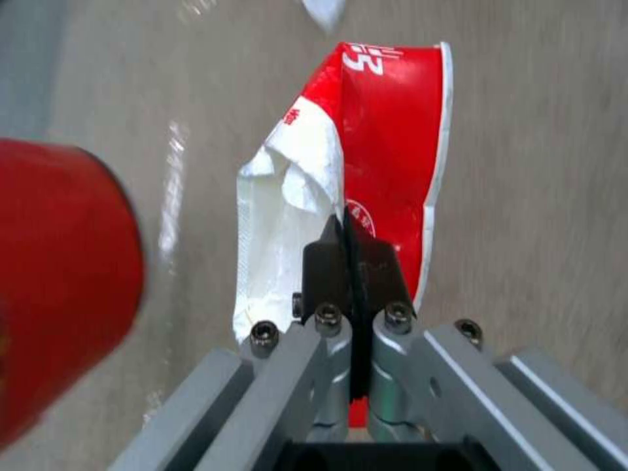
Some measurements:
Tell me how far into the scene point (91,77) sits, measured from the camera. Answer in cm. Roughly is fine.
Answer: 71 centimeters.
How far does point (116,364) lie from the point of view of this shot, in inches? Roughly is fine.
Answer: 19 inches.
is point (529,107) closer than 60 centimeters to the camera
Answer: Yes.
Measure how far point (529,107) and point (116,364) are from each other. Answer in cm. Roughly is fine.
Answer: 59 centimeters.
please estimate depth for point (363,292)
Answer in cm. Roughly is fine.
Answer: 10 centimeters.
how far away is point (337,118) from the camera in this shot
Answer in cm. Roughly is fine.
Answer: 14 centimeters.
